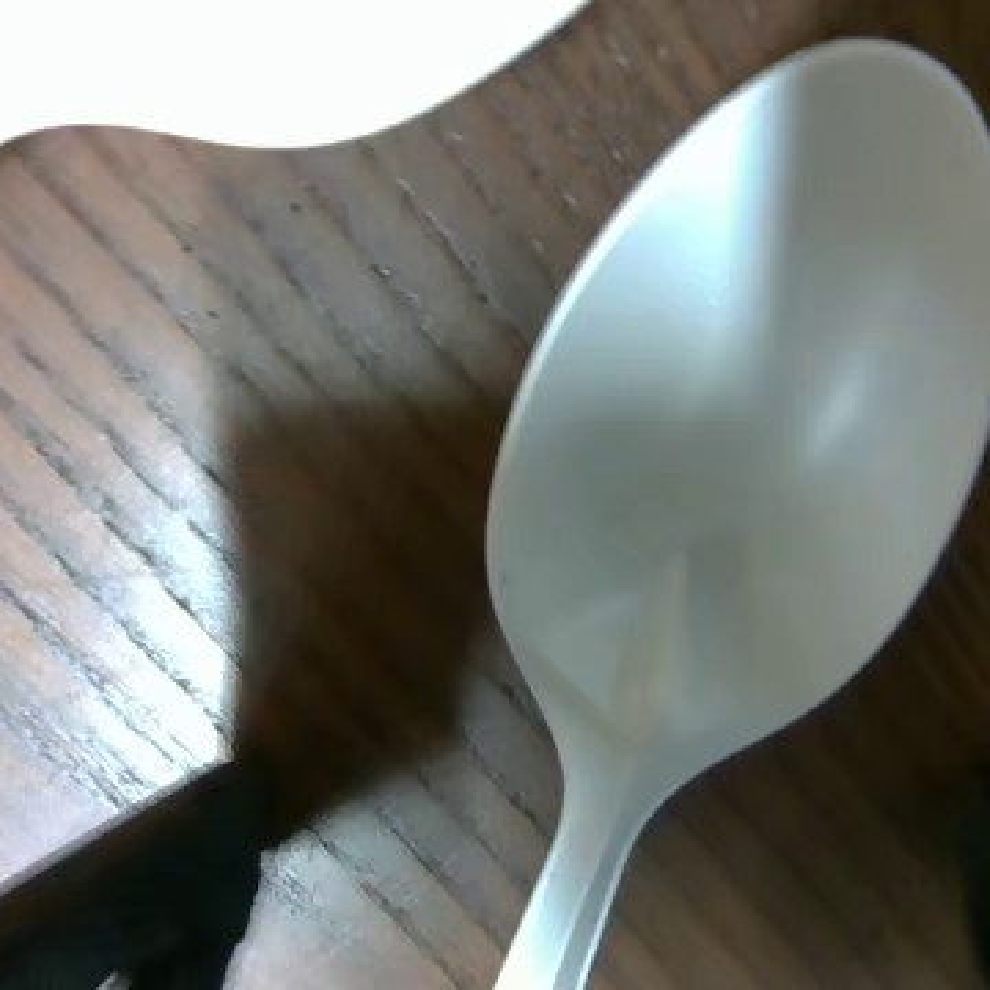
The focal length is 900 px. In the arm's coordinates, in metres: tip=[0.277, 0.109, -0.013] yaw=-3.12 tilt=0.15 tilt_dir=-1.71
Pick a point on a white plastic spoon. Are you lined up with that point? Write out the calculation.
White plastic spoon: at (749, 422)
Where the gripper would land: (590, 812)
Error right in the image ~ 0.014 m
Error up in the image ~ 0.044 m
Image right, in the arm's axes = (cos(yaw), sin(yaw)) = (cos(-3.12), sin(-3.12)) = (-1.000, -0.022)
Image up, in the arm's axes = (-sin(yaw), cos(yaw)) = (0.022, -1.000)
Move = error right * image right + error up * image up = 0.014 * (-1.000, -0.022) + 0.044 * (0.022, -1.000) = (-0.013, -0.044) m
New position = tip + move = (0.277, 0.109) + (-0.013, -0.044) = (0.264, 0.065) m
Distance to move = sqrt((-0.013)**2 + (-0.044)**2) = 0.046 m
Lined up (within 0.02 m)? 0.046 >= 0.02, so no
